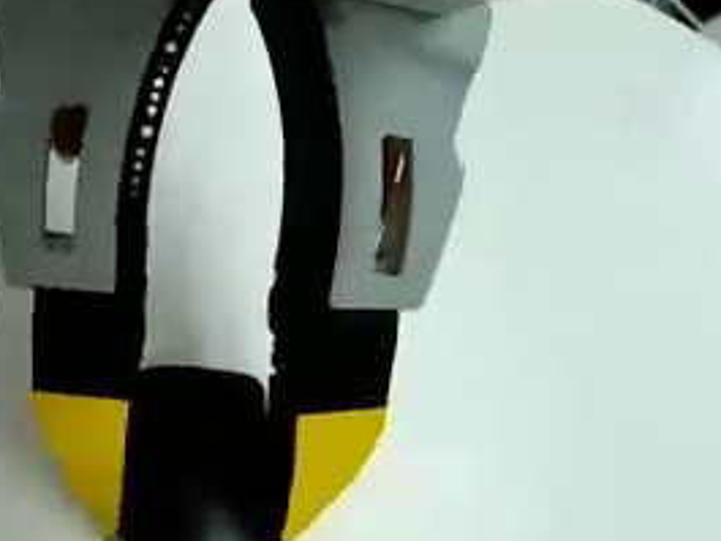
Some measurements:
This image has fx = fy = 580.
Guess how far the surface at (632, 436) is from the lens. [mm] About 216 mm.
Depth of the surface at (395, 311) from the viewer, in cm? About 13.7 cm.
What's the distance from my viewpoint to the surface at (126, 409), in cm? About 12.4 cm.
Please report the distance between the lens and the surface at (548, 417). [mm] About 207 mm.
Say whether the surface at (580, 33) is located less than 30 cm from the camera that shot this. No.
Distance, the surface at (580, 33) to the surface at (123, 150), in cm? About 52.0 cm.
